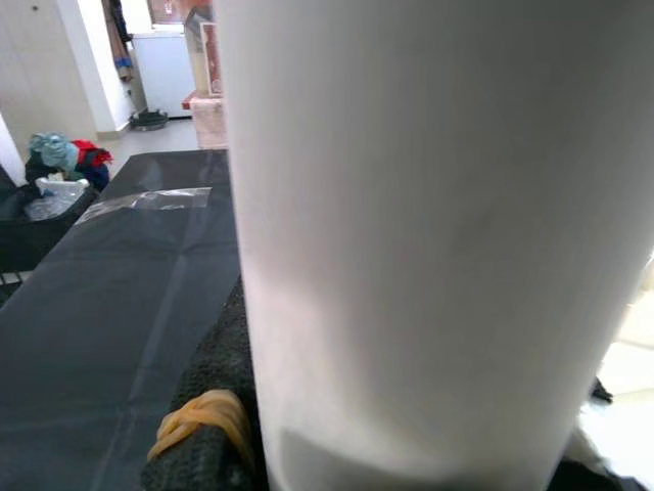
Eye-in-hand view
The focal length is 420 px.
Question: camera to the spot at (193,104) distance pls
I need it in centimetres.
Answer: around 117.1cm

Question: camera to the spot at (406,227) distance pls
I need it in centimetres.
Answer: around 5.3cm

Question: camera to the spot at (262,77) distance pls
I need it in centimetres.
Answer: around 5.3cm

Question: camera to the spot at (282,359) distance pls
I need it in centimetres.
Answer: around 6.3cm

